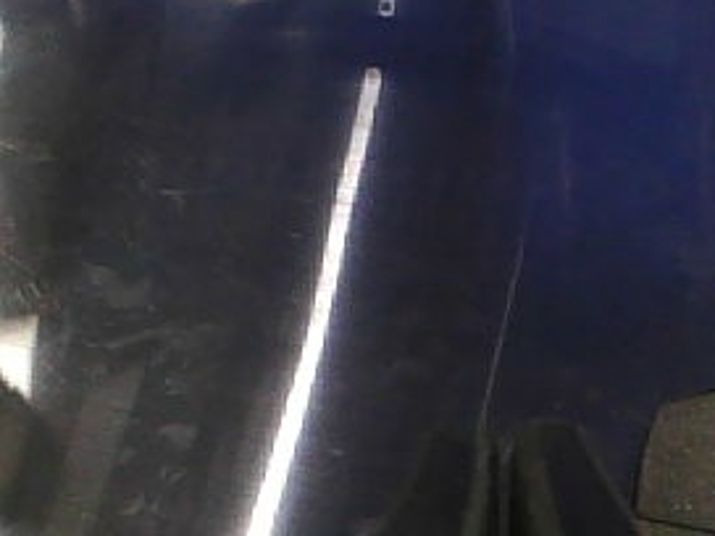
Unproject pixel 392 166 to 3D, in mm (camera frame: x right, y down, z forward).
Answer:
(13, -38, 482)

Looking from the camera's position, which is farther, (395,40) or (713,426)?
(395,40)

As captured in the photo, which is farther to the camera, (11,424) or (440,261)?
(440,261)

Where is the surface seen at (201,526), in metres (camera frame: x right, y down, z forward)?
(-0.043, 0.072, 0.375)

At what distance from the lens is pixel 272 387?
1.339ft

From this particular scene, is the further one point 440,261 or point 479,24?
point 479,24

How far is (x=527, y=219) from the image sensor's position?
45.8 centimetres

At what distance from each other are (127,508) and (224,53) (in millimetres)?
221

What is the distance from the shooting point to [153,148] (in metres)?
0.49

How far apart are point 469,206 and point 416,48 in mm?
101

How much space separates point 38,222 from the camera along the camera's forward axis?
0.47 metres

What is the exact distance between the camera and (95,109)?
0.51 metres

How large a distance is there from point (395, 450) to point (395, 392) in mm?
22

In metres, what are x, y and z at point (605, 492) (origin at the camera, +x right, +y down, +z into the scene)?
(0.019, 0.018, 0.101)

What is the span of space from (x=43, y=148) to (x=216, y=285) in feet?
0.33

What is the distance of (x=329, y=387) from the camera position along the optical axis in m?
0.41

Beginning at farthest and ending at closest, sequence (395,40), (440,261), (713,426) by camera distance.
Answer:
1. (395,40)
2. (440,261)
3. (713,426)

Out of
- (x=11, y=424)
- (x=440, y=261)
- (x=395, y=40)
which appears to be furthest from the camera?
(x=395, y=40)

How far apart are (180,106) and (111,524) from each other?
190 millimetres

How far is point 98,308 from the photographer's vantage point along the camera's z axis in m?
0.44

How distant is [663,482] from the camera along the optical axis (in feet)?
1.18

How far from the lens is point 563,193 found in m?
0.47

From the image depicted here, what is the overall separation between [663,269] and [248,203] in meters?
0.15
